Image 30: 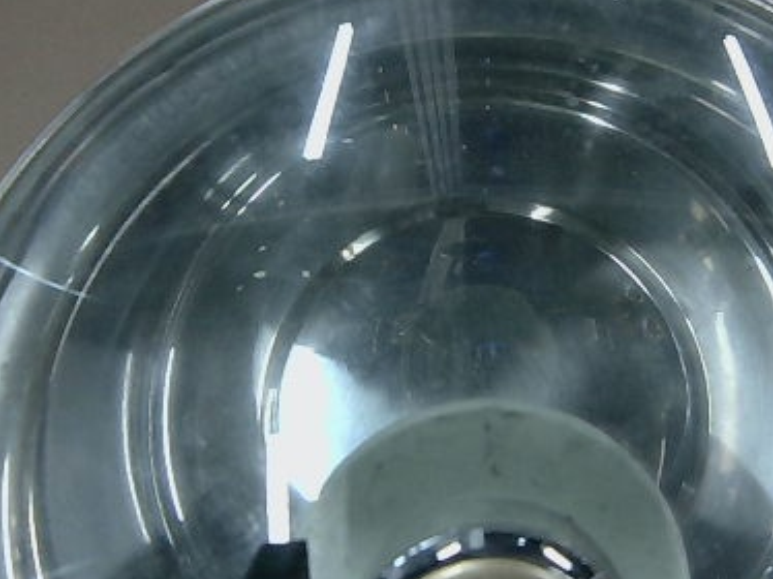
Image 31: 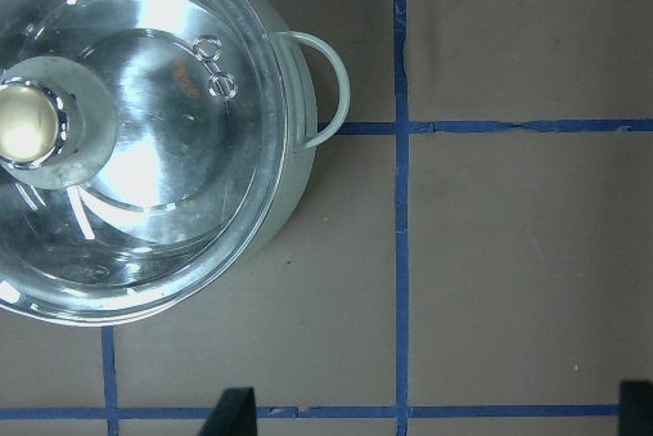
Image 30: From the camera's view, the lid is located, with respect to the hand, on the right.
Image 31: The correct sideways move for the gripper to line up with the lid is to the left.
